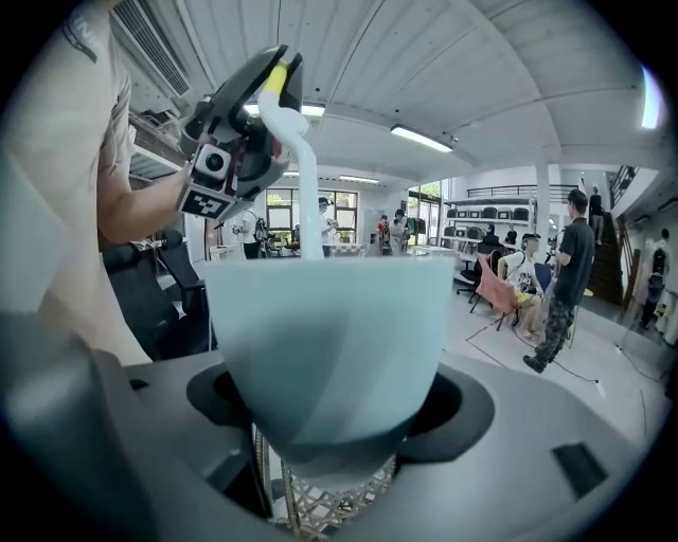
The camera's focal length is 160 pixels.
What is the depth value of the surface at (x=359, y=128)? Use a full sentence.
From where the picture was taken, the surface at (x=359, y=128) is about 2.22 m away.
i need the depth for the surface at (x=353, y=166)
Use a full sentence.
The surface at (x=353, y=166) appears at a camera distance of 3.71 m.
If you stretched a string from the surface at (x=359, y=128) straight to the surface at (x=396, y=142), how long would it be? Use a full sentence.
Taking depth into account, the surface at (x=359, y=128) and the surface at (x=396, y=142) are 0.83 m apart.
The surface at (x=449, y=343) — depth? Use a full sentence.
The distance between the lens and the surface at (x=449, y=343) is 1.38 m.
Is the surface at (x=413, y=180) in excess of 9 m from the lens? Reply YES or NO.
NO
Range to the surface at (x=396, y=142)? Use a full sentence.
Looking through the camera, the surface at (x=396, y=142) is about 2.52 m away.
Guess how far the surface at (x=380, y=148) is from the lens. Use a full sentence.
The distance from the camera to the surface at (x=380, y=148) comes out to 2.86 m.
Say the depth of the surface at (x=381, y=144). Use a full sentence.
The z-distance from the camera to the surface at (x=381, y=144) is 2.69 m.
